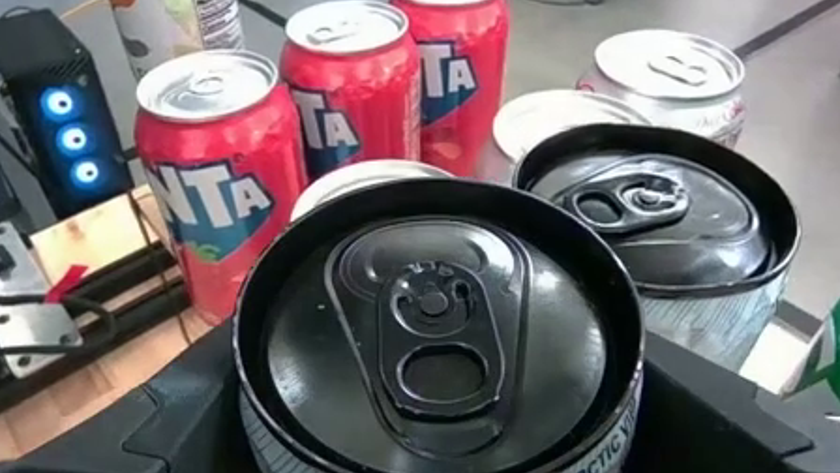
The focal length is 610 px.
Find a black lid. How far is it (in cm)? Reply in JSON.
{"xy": [687, 209], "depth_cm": 12.6}
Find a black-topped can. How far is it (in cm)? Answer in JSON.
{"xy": [441, 327], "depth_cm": 8.2}
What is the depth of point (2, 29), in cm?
177.0
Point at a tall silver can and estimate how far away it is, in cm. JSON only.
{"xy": [666, 72], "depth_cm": 22.6}
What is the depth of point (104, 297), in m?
0.50
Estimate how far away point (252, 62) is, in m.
0.25
